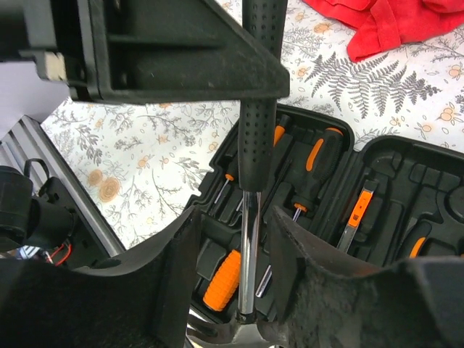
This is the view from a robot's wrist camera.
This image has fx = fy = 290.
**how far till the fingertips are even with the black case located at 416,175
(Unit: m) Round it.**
0.11 m

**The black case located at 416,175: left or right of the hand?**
right

